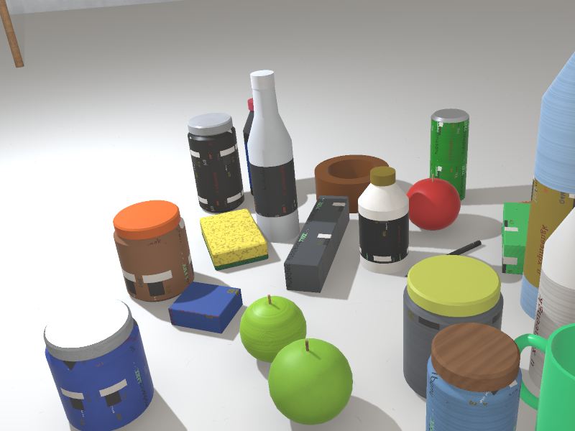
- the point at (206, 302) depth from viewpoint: 68 cm
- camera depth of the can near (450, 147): 85 cm
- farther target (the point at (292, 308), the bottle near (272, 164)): The bottle near (272, 164)
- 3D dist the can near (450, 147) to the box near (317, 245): 26 cm
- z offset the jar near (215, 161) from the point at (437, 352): 48 cm
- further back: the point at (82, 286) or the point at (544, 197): The point at (82, 286)
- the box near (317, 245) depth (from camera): 74 cm
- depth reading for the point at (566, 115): 53 cm
